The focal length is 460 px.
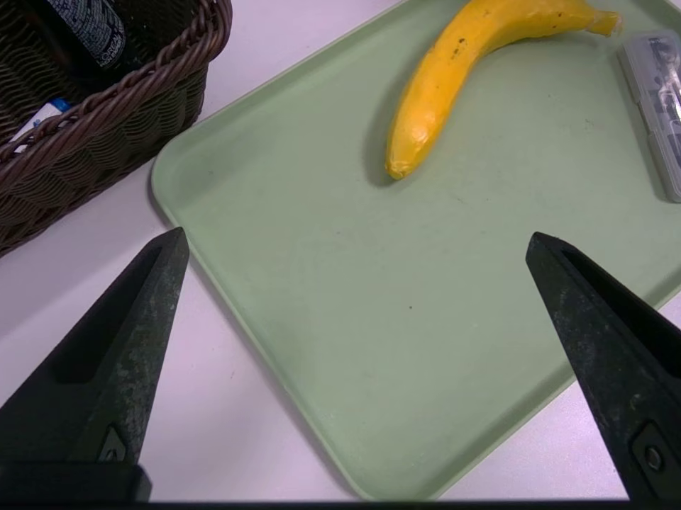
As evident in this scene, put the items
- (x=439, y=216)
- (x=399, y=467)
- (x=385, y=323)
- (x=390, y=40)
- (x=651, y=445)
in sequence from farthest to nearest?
(x=390, y=40) > (x=439, y=216) > (x=385, y=323) > (x=399, y=467) > (x=651, y=445)

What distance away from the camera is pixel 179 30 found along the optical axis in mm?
279

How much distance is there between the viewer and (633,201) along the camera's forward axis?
30.4 cm

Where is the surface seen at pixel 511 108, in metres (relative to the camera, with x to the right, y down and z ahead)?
(0.120, -0.104, 0.327)

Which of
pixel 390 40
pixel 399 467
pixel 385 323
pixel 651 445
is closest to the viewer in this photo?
pixel 651 445

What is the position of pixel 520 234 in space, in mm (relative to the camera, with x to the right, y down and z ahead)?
(114, -13, 296)

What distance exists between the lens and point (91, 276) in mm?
288

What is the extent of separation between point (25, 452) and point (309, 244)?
0.779 feet

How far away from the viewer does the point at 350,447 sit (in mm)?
255

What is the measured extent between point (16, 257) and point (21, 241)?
0.47 inches

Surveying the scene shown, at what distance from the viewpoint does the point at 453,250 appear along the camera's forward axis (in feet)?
0.960

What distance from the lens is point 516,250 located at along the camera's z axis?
0.961 feet

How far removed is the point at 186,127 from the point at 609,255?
0.950ft

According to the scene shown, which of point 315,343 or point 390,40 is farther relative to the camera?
point 390,40

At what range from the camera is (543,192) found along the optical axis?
306 millimetres

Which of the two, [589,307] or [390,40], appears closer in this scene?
[589,307]

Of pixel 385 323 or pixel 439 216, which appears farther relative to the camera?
pixel 439 216

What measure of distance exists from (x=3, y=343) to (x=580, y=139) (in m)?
0.400

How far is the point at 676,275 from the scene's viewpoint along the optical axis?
288 mm

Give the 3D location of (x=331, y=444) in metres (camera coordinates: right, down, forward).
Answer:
(-0.005, 0.107, 0.256)

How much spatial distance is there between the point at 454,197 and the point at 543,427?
147 millimetres

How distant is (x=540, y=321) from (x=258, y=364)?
0.172m

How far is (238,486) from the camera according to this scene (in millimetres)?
250
